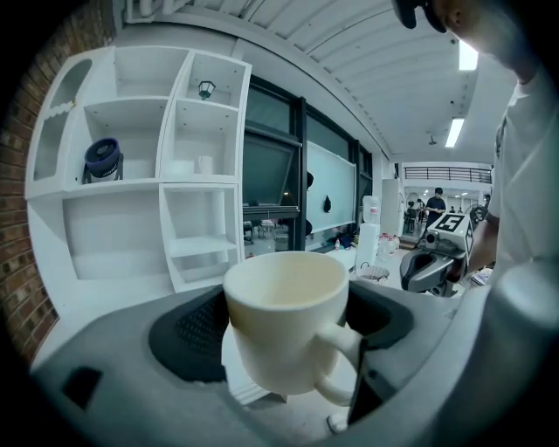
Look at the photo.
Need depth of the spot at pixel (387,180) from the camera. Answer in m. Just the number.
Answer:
2.75
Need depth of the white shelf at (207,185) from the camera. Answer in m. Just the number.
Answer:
0.43
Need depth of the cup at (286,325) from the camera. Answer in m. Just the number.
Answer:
0.06
